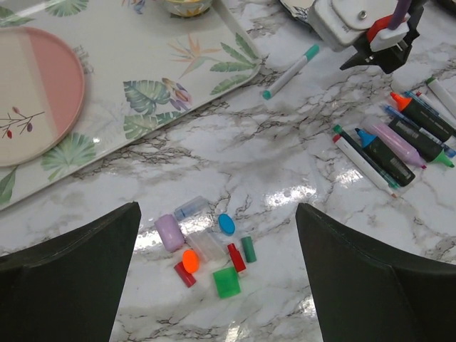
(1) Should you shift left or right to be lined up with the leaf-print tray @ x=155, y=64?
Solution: left
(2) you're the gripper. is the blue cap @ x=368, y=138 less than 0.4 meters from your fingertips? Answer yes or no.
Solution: yes
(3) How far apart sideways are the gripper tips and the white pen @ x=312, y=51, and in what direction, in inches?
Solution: right: 5.2 inches
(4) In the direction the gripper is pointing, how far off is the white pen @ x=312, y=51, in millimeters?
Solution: 331 millimeters
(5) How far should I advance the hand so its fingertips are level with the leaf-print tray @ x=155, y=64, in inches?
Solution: 12.0 inches
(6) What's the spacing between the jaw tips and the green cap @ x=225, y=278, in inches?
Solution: 7.9 inches
